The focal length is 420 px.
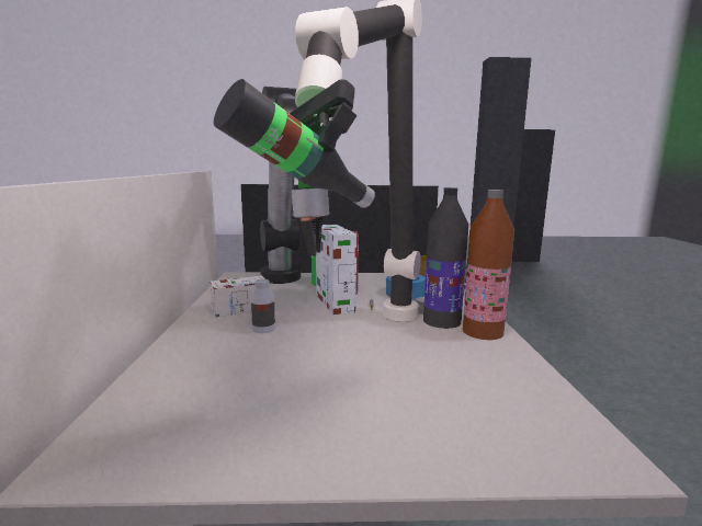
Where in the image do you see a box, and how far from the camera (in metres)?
(337, 270), 1.002 metres

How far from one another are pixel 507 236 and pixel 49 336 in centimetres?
79.2

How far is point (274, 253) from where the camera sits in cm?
128.3

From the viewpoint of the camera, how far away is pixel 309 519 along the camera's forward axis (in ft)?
1.543

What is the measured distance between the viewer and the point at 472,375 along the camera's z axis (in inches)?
29.28

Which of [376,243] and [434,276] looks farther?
[376,243]

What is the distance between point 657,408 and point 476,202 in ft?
4.121

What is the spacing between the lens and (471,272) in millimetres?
886

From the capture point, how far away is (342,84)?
0.516 meters

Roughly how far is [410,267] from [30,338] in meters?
0.689

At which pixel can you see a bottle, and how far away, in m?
[285, 143], 0.479 m

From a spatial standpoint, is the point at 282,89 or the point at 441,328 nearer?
the point at 441,328

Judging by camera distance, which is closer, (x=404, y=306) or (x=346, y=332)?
(x=346, y=332)

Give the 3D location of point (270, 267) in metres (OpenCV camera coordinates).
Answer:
(-0.250, 0.015, 1.305)

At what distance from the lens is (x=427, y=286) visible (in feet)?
3.149

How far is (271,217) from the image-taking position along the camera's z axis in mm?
1244

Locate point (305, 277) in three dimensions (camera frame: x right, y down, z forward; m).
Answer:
(-0.146, 0.047, 1.349)

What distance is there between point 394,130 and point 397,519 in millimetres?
676

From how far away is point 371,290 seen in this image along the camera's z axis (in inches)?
48.03
